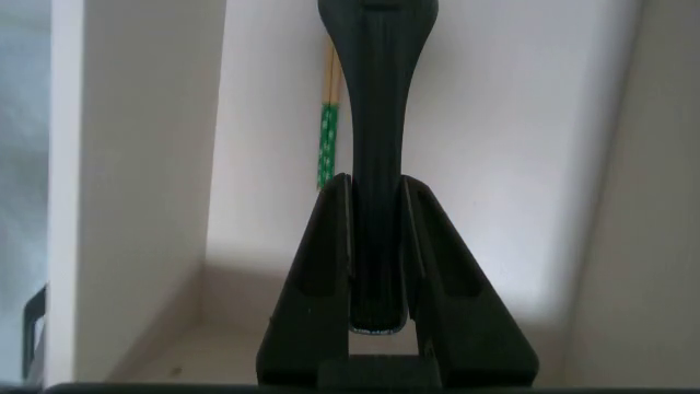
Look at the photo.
(1) Guess how far point (85, 331) is from the lens. Answer in cm. Round it.
Solution: 21
(2) point (568, 222) or point (242, 196) nearer to camera
Solution: point (568, 222)
(3) Please tell me the depth of point (136, 342) as seen from the camera. Answer in cm. Round it.
Solution: 25
(4) Is the distance from the camera to point (540, 174) smaller than the distance from the camera to point (637, 282)? Answer yes or no.
Solution: No
(5) What distance separates point (540, 174) from point (637, 282) (cm)? Round it.
Solution: 9
(6) How long would a straight line from point (568, 222) to point (85, 331) be (cm)? Round it.
Solution: 33
